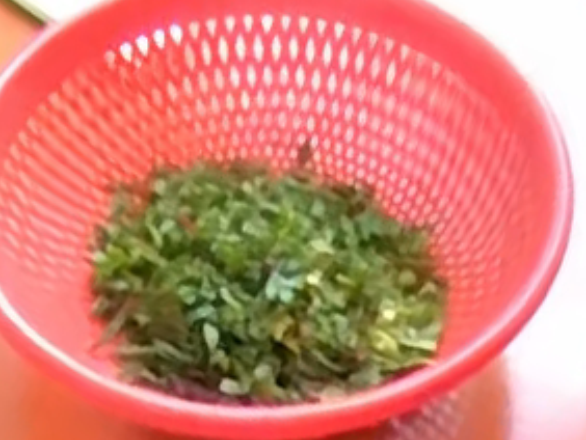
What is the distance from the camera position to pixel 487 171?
1.923 ft

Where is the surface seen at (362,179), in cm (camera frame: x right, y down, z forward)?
(3.7, -2.1, 64.2)

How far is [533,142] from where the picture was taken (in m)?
0.559

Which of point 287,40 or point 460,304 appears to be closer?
point 460,304

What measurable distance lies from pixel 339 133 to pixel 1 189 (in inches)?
7.16

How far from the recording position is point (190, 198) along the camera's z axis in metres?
0.606

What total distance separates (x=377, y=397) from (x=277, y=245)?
0.129m

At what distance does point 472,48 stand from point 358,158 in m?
0.083

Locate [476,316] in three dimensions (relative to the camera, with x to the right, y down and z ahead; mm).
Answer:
(84, 44, 554)

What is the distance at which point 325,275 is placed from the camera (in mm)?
557

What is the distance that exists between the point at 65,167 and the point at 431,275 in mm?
184

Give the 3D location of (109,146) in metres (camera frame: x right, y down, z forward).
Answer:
(-0.092, -0.037, 0.620)

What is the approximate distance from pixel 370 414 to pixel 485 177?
17.6 centimetres

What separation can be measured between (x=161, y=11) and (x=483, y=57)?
164 mm

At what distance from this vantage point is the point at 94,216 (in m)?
0.606

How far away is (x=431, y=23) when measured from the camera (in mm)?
637

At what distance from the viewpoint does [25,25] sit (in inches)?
28.36

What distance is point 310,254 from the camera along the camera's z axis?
22.10 inches

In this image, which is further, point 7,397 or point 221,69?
point 221,69

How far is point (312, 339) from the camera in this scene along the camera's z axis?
54.6 cm

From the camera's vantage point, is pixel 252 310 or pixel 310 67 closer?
pixel 252 310
